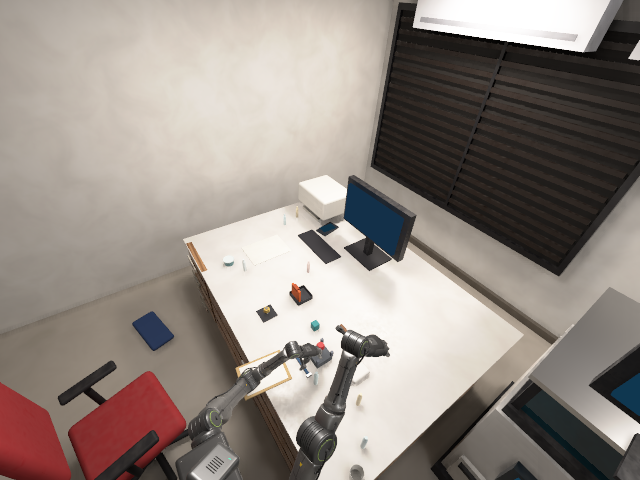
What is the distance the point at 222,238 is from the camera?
2.892m

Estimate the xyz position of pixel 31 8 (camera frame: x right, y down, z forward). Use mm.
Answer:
(-1855, -1488, 1935)

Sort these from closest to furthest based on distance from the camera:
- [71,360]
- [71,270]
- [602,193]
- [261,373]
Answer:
1. [261,373]
2. [602,193]
3. [71,360]
4. [71,270]

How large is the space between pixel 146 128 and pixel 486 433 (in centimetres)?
339.3

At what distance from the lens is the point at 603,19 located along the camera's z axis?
1926mm

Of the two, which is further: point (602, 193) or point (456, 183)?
point (456, 183)

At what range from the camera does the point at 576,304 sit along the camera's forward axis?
9.434ft

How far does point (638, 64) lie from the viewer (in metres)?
2.008

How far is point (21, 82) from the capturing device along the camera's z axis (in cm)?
208.7

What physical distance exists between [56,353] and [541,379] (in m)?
3.750

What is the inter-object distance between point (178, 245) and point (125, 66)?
1.832 m

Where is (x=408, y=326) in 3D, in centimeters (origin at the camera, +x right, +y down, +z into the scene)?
(65.6, 64.1, 223.0)

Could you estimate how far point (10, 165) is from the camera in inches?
90.08

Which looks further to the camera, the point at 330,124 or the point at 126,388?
the point at 330,124

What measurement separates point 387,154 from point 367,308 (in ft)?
8.231

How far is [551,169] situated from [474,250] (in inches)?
48.68

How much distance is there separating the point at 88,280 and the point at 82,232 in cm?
58.9

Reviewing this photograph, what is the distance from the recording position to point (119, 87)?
2.408 meters

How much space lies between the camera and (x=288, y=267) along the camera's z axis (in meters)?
2.638

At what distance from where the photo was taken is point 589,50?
2.054 metres

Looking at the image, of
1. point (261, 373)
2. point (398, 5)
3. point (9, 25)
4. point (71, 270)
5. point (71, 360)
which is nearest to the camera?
point (261, 373)

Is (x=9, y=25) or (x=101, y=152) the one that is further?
(x=101, y=152)

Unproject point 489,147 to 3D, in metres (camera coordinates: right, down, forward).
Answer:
(1.673, -0.913, 2.971)
